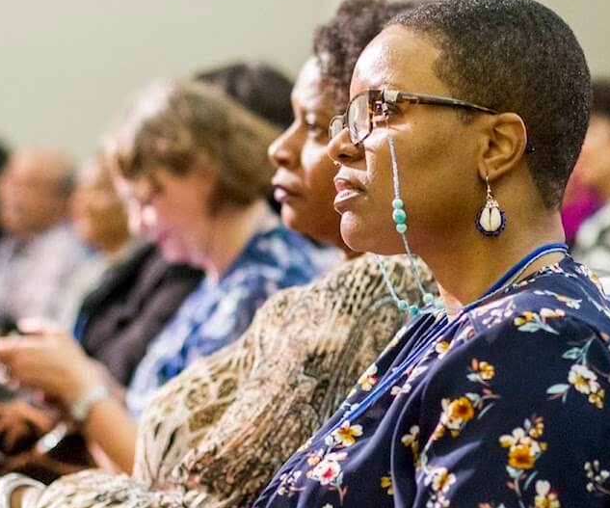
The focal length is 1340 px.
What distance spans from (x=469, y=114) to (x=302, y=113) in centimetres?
66

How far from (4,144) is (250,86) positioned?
14.4 ft

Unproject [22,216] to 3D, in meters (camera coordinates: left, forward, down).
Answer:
(1.21, 5.73, -0.16)

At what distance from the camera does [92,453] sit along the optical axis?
2437mm

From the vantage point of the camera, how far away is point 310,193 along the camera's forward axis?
198cm

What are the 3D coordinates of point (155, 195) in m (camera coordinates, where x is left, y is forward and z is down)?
(0.31, 2.75, -0.12)

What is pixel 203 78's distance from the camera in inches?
117

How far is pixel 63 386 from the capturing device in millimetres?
2425

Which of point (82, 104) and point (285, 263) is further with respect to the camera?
point (82, 104)

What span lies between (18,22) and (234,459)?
640cm

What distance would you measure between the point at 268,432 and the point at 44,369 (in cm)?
89

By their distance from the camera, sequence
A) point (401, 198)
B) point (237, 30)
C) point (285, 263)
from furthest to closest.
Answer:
point (237, 30), point (285, 263), point (401, 198)

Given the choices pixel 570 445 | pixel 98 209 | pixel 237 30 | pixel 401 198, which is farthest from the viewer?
pixel 237 30

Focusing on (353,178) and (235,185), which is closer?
(353,178)

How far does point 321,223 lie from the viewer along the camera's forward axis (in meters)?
2.00

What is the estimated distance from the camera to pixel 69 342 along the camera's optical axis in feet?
8.23

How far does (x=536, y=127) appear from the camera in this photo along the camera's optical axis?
54.0 inches

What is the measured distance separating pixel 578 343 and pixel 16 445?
1608 millimetres

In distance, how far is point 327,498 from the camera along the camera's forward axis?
131cm

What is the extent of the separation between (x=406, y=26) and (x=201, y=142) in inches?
51.5

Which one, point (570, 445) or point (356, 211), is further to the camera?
point (356, 211)

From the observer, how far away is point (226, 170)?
267 cm

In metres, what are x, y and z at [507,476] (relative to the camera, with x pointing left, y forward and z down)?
(-0.18, 1.16, 0.19)
